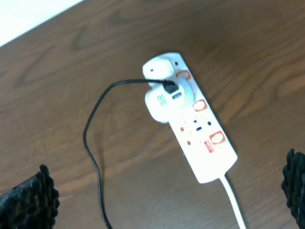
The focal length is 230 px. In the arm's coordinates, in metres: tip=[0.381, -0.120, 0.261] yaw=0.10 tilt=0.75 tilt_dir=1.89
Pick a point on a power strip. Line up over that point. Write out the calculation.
Power strip: at (203, 132)
Going straight down, the gripper lands at: (196, 175)
Error right in the picture: about 0.012 m
Error up in the picture: about 0.060 m
Picture right, in the arm's axes = (cos(yaw), sin(yaw)) = (cos(0.10), sin(0.10)) = (0.995, 0.100)
Picture up, in the arm's axes = (-sin(yaw), cos(yaw)) = (-0.100, 0.995)
Move = error right * picture right + error up * picture up = 0.012 * (0.995, 0.100) + 0.060 * (-0.100, 0.995) = (0.006, 0.061) m
Target = tip + move = (0.381, -0.120) + (0.006, 0.061) = (0.387, -0.059) m
Length of the move = sqrt(0.006^2 + 0.061^2) = 0.061 m
Lined up already (within 0.02 m)? 0.061 >= 0.02, so no
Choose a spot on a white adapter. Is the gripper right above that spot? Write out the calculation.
White adapter: at (163, 105)
Going straight down, the gripper lands at: (196, 175)
Error right in the picture: about -0.041 m
Error up in the picture: about 0.094 m
Picture right, in the arm's axes = (cos(yaw), sin(yaw)) = (cos(0.10), sin(0.10)) = (0.995, 0.100)
Picture up, in the arm's axes = (-sin(yaw), cos(yaw)) = (-0.100, 0.995)
Move = error right * picture right + error up * picture up = -0.041 * (0.995, 0.100) + 0.094 * (-0.100, 0.995) = (-0.050, 0.089) m
Target = tip + move = (0.381, -0.120) + (-0.050, 0.089) = (0.331, -0.031) m
Length of the move = sqrt((-0.050)^2 + 0.089^2) = 0.102 m
Lined up (within 0.02 m)? 0.102 >= 0.02, so no
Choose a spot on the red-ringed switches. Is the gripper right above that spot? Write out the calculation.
Red-ringed switches: at (199, 105)
Going straight down, the gripper lands at: (196, 175)
Error right in the picture: about 0.008 m
Error up in the picture: about 0.101 m
Picture right, in the arm's axes = (cos(yaw), sin(yaw)) = (cos(0.10), sin(0.10)) = (0.995, 0.100)
Picture up, in the arm's axes = (-sin(yaw), cos(yaw)) = (-0.100, 0.995)
Move = error right * picture right + error up * picture up = 0.008 * (0.995, 0.100) + 0.101 * (-0.100, 0.995) = (-0.002, 0.101) m
Target = tip + move = (0.381, -0.120) + (-0.002, 0.101) = (0.379, -0.019) m
Length of the move = sqrt((-0.002)^2 + 0.101^2) = 0.101 m
Lined up (within 0.02 m)? 0.101 >= 0.02, so no
